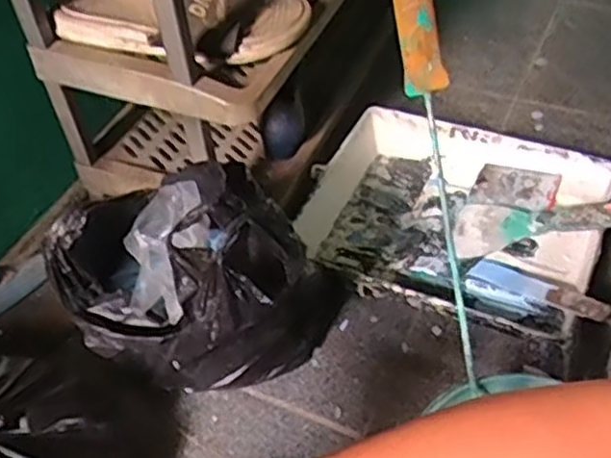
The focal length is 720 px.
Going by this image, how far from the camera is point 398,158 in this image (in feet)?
3.33

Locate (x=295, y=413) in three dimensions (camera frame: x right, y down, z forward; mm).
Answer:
(-10, 197, 768)

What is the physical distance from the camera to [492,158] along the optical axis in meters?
0.95

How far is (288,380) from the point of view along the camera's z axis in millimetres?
797

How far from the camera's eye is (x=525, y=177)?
0.93 meters

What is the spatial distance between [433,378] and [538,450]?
486 mm

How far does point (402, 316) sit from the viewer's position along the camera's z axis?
0.84 metres

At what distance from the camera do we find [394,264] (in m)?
0.88

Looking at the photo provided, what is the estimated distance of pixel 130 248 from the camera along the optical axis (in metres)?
0.68

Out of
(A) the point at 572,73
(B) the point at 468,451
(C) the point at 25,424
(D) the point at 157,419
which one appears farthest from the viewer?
(A) the point at 572,73

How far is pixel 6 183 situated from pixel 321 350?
0.45 m

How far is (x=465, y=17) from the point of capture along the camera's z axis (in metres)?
1.22

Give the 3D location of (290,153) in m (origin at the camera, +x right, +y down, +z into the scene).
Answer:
(-0.020, -0.097, 0.920)

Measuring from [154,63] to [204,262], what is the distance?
0.26 m

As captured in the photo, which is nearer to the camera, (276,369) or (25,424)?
(25,424)

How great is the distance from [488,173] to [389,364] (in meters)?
0.30

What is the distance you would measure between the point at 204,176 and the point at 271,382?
0.821ft

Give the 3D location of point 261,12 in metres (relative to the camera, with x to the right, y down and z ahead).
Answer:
(-0.049, -0.242, 0.801)

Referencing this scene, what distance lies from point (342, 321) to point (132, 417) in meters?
0.26

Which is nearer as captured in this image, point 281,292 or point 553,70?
point 281,292

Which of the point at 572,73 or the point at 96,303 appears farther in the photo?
the point at 572,73

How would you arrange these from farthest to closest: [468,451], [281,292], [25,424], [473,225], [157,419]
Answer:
[473,225] → [157,419] → [281,292] → [25,424] → [468,451]

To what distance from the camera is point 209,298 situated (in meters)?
0.65
